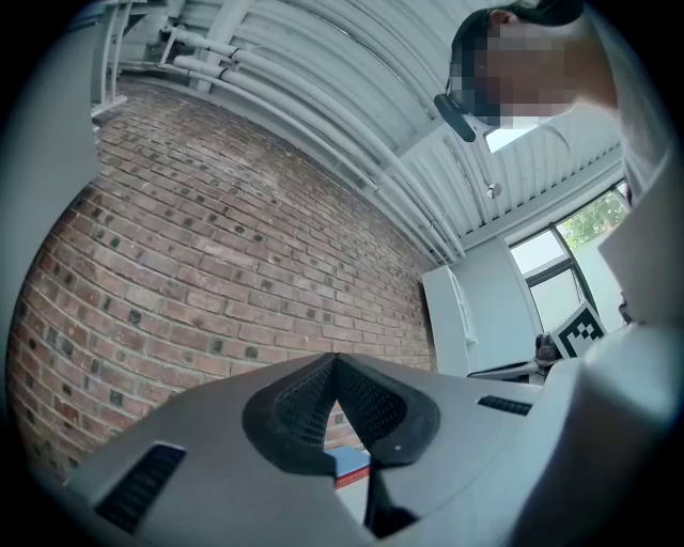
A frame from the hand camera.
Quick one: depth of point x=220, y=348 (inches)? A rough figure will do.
15 in
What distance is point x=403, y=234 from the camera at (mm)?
1814 mm
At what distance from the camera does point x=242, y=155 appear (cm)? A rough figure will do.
68 cm
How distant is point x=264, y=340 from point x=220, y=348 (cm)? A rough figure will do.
14 cm
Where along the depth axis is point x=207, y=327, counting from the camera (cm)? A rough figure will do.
38 cm
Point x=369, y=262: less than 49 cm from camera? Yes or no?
no
